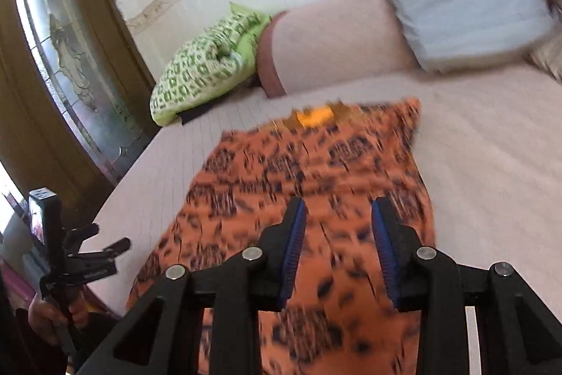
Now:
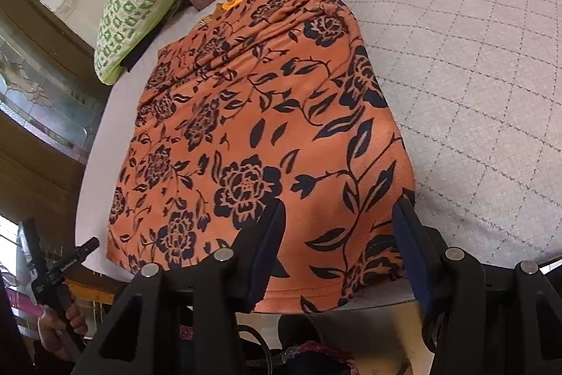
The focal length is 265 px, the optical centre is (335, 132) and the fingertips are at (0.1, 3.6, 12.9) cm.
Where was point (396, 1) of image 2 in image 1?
[468, 194]
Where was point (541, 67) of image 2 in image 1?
out of view
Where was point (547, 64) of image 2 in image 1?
out of view
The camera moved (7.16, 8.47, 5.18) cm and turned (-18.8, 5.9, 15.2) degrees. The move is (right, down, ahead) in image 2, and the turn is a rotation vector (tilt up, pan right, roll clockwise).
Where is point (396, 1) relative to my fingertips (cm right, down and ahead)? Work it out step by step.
Match in image 1: (468, 194)
Lens distortion: too large to triangulate
Estimated depth ≈ 27.4 cm
Right of the camera ≈ 7.1 cm
Down from the camera ≈ -15.2 cm
Offset = (right, down, depth) − fingertips = (7.1, -15.2, 27.4) − (0.1, 3.6, 12.9) = (7.0, -18.8, 14.5) cm
Between the fingers? no
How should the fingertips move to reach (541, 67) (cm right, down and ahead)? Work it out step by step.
Match in image 1: out of view, so can't triangulate
Estimated depth ≈ 16.2 cm
Right of the camera ≈ 16.9 cm
Down from the camera ≈ -5.3 cm
Offset = (right, down, depth) − fingertips = (16.9, -5.3, 16.2) − (0.1, 3.6, 12.9) = (16.8, -8.9, 3.3) cm
Between the fingers? no
